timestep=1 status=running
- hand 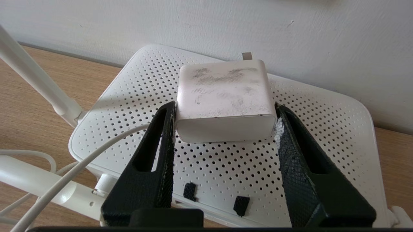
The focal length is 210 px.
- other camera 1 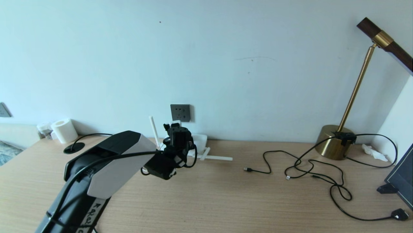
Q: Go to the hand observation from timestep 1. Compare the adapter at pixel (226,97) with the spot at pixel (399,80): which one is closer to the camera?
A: The adapter at pixel (226,97).
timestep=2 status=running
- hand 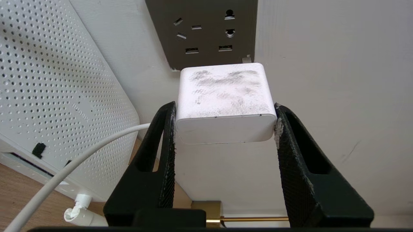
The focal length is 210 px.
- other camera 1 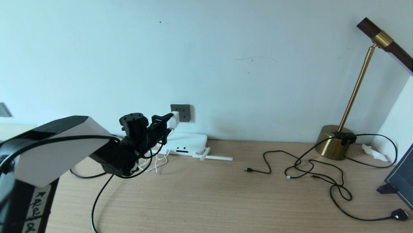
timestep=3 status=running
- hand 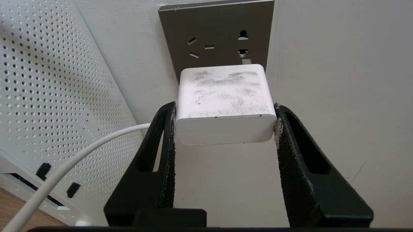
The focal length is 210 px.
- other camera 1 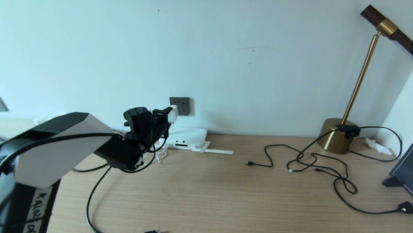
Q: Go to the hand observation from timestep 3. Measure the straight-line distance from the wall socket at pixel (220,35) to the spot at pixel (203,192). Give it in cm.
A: 34.6 centimeters.
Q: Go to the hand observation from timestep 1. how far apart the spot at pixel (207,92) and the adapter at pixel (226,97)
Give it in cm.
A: 1.3 centimeters.
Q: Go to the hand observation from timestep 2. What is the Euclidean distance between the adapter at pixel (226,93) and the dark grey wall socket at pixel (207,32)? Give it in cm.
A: 6.7 centimeters.
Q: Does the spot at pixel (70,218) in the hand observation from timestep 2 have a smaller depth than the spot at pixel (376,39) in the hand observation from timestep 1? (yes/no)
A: No.
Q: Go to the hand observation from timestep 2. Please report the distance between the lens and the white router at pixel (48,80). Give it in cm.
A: 15.4 centimeters.
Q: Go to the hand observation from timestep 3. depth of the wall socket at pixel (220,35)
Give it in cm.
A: 15.8 centimeters.
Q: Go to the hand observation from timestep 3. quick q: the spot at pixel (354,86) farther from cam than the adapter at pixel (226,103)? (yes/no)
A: Yes.
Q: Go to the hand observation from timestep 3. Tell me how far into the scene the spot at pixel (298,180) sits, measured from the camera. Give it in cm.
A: 8.8 centimeters.
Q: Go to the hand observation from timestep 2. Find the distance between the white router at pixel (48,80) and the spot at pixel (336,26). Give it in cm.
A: 22.4 centimeters.
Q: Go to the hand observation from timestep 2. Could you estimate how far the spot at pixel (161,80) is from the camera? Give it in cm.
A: 22.6 centimeters.
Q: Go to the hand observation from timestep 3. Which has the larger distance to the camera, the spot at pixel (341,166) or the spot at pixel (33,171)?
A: The spot at pixel (341,166).
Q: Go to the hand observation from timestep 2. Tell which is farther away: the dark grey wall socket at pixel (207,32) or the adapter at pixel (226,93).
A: The dark grey wall socket.
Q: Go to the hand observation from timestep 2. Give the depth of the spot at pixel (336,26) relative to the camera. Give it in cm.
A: 16.5 centimeters.
